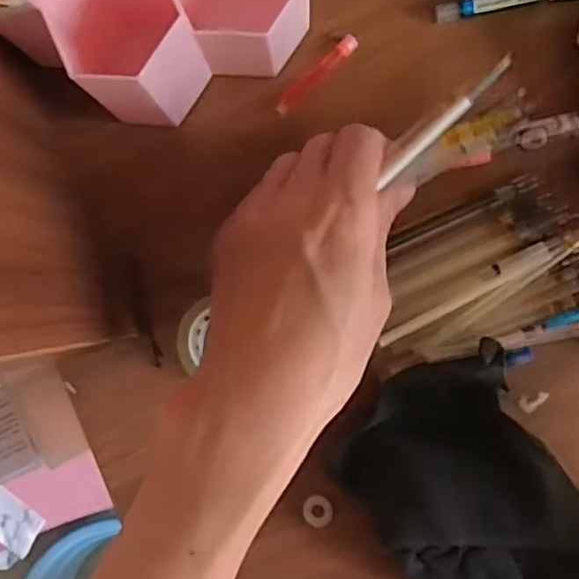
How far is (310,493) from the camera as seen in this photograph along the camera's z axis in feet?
1.054

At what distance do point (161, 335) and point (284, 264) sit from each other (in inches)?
4.65

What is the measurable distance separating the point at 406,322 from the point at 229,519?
0.132m

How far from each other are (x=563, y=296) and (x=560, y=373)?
0.122 feet

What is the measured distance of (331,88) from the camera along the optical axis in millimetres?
328

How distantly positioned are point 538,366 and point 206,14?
241mm

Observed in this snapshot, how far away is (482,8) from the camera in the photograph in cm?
32.0

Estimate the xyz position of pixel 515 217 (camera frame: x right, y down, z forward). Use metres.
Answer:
(0.107, -0.035, 0.318)

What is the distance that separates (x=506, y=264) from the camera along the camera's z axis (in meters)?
0.310

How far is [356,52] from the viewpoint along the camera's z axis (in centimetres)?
32.6

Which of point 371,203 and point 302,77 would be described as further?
point 302,77

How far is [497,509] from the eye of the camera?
294mm

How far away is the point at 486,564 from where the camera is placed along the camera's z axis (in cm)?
29.4

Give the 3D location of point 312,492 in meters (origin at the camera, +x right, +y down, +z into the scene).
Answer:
(0.010, 0.099, 0.321)

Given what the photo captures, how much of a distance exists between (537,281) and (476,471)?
0.300 feet

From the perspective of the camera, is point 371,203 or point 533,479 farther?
point 533,479

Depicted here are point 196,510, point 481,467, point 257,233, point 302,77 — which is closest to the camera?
point 196,510

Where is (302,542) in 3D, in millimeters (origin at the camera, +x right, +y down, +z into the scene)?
(5, 123, 321)

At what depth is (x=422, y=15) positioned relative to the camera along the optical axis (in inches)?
12.83

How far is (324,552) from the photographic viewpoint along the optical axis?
1.049ft

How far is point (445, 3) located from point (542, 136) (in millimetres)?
83

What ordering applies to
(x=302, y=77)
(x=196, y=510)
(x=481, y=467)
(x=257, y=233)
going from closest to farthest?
(x=196, y=510), (x=257, y=233), (x=481, y=467), (x=302, y=77)
